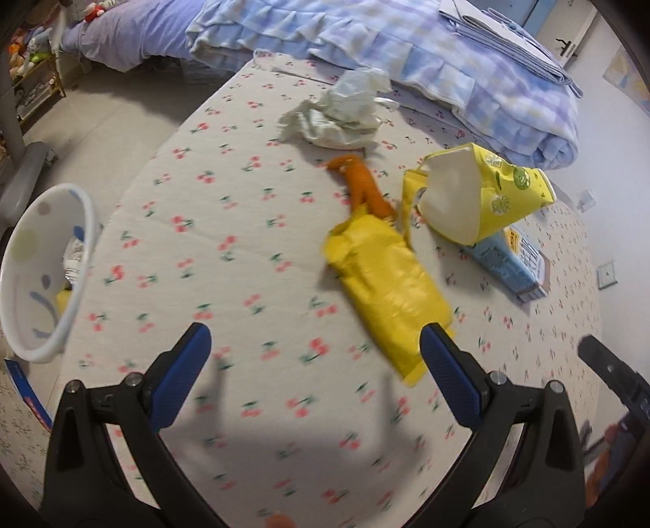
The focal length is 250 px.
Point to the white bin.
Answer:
(40, 275)

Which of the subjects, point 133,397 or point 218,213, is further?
point 218,213

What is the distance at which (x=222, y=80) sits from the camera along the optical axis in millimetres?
666

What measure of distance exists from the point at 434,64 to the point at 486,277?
0.26 m

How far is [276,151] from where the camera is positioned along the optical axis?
8.13 inches

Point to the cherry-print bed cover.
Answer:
(244,243)

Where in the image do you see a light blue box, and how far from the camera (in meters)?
(508, 264), 0.178 meters

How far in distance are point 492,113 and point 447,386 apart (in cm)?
33.3

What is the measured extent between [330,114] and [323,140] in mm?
26

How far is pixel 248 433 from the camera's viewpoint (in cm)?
12.0

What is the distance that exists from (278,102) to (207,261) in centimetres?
19.4

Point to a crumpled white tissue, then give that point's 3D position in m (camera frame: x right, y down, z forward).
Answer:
[341, 109], at (0.023, -0.125, 0.185)

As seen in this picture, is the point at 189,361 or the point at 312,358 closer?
the point at 189,361

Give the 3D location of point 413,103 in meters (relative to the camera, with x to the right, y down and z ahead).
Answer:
(0.135, -0.210, 0.278)

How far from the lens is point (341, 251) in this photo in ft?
0.50

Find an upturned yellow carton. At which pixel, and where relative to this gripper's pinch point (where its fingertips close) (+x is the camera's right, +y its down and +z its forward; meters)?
[484, 195], offset (0.110, -0.074, 0.002)

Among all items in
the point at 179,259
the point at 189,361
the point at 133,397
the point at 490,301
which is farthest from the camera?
the point at 490,301

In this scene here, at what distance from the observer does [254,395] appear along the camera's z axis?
5.15 inches

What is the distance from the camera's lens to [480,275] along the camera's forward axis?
0.20 m

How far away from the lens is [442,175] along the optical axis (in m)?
0.18

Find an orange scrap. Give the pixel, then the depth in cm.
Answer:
(362, 185), 18.3 cm

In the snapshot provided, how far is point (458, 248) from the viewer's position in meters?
0.21

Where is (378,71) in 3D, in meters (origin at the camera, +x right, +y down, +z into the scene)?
(0.050, -0.146, 0.154)
